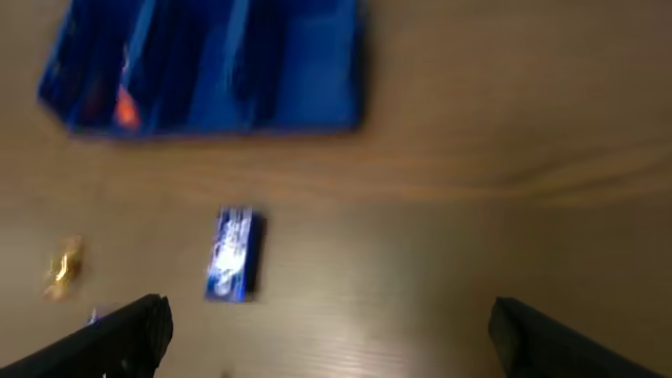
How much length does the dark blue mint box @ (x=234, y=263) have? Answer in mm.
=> It's 77 millimetres long.
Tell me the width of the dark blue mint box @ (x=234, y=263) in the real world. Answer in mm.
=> That'd be about 38 millimetres.
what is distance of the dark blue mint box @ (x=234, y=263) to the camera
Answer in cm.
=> It's roughly 28.3 centimetres from the lens.
